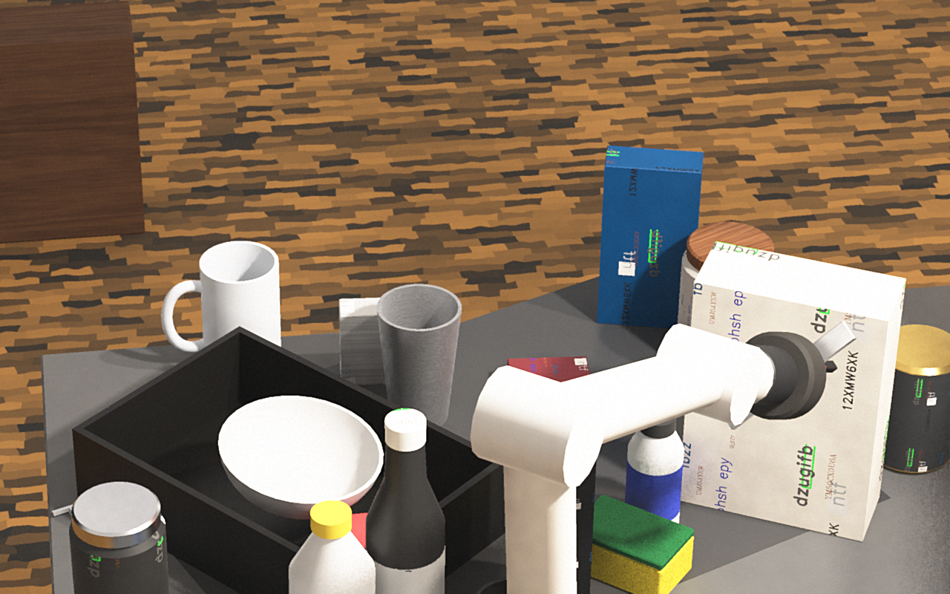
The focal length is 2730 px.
(1) From where the camera is, is the box at pixel (646, 233) the more distant one compared to the jar at pixel (118, 541)?
A) No
B) Yes
Solution: B
(2) What is the Euclidean distance between the box at pixel (646, 233) and the sponge at pixel (638, 548)?
A) 0.56m
B) 0.38m
Solution: B
(3) From the camera's point of view, is the spot at pixel (726, 358) or the spot at pixel (367, 330) farther away?
A) the spot at pixel (726, 358)
B) the spot at pixel (367, 330)
Solution: B
(4) How far away does the sponge at pixel (638, 548) sit from the point where this was shot?
A) 2.19m
B) 1.01m
Solution: A
(5) Could you estimate how far the spot at pixel (387, 551) is from the camera?
A) 1.16m
B) 2.04m
Solution: B
